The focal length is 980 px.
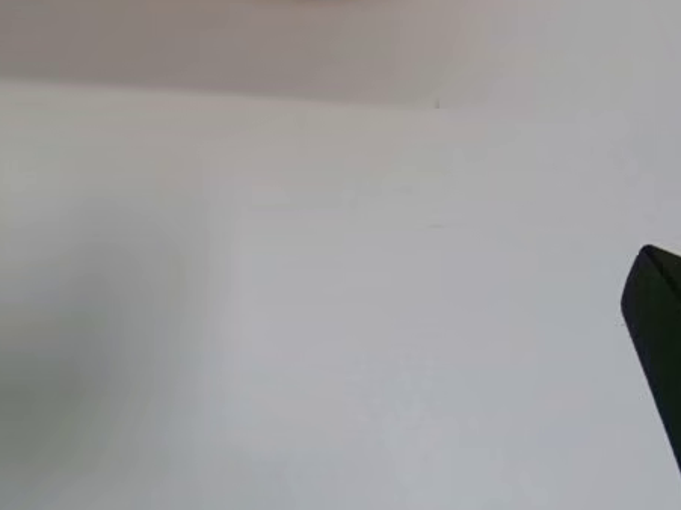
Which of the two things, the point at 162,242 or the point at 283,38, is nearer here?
the point at 162,242

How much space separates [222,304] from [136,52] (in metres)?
0.09

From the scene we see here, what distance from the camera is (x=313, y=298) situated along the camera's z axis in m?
0.30

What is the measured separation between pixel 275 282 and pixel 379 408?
1.92 inches

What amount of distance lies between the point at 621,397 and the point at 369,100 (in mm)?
123

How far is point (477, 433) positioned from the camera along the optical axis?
305mm

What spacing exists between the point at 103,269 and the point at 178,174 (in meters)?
0.04

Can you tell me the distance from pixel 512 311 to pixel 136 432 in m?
0.12

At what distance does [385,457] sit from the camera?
293mm

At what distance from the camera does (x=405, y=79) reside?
33.7 centimetres

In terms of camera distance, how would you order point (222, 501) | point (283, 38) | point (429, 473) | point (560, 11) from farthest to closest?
point (560, 11) → point (283, 38) → point (429, 473) → point (222, 501)

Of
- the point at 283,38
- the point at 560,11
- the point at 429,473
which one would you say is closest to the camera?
the point at 429,473

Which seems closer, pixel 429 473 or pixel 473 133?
pixel 429 473

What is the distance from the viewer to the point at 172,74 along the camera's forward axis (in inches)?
12.28

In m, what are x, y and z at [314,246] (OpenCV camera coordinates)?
(-0.009, -0.002, 0.308)

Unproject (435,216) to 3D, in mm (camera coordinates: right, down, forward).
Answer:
(29, -12, 324)

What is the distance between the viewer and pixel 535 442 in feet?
1.02

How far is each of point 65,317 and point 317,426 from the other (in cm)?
8.1

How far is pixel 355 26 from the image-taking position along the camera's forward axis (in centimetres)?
33.8

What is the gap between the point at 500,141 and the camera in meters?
0.34

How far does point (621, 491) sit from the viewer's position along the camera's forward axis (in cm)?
31.3

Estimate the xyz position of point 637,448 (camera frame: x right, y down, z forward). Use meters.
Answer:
(0.090, 0.060, 0.319)

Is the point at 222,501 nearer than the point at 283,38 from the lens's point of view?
Yes
